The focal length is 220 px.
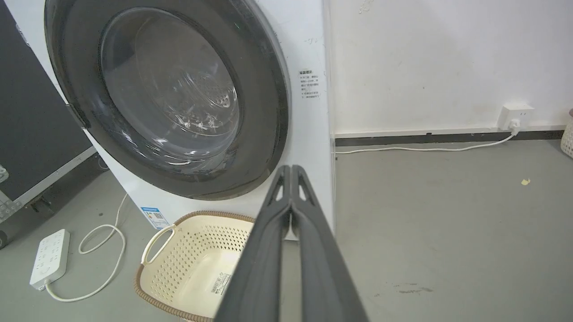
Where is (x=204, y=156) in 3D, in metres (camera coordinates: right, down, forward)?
(-0.181, -0.006, 0.498)

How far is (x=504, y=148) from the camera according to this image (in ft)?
2.752

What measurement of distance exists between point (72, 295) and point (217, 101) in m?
0.762

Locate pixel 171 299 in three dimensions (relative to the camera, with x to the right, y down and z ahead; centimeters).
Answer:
(-28.9, 36.0, 54.9)

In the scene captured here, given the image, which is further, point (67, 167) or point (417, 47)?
point (67, 167)

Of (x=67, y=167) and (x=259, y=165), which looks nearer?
(x=259, y=165)

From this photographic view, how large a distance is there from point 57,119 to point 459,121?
5.798 ft

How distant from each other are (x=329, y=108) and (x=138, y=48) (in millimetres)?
379

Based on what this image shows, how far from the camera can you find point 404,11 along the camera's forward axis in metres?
0.720

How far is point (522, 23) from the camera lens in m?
0.660

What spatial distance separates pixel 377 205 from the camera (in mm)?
734

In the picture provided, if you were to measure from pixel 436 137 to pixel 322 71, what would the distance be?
817mm

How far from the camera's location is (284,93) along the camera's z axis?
1.101ft

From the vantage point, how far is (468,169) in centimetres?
78.8

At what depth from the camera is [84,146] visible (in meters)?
1.088

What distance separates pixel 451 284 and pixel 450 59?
0.732 meters

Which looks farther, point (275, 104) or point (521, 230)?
point (521, 230)

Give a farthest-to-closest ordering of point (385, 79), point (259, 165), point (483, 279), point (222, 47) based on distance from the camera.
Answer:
point (385, 79) > point (483, 279) > point (259, 165) > point (222, 47)

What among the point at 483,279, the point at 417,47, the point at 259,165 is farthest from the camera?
the point at 417,47

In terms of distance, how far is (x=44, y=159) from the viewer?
0.915 m

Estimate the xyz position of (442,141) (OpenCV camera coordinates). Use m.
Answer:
(0.673, -0.076, 0.925)

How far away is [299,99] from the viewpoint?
15.14 inches

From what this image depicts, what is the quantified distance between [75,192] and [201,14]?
132.7 cm
